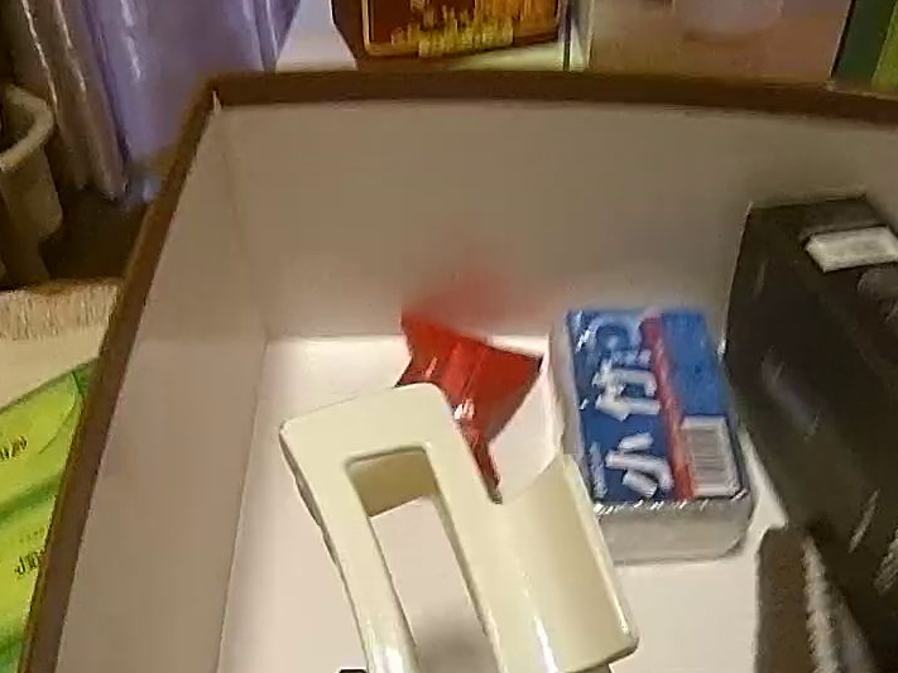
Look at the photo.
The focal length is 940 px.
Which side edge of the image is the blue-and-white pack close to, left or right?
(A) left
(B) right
B
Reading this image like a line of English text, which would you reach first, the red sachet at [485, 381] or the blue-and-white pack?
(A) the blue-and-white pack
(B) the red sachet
B
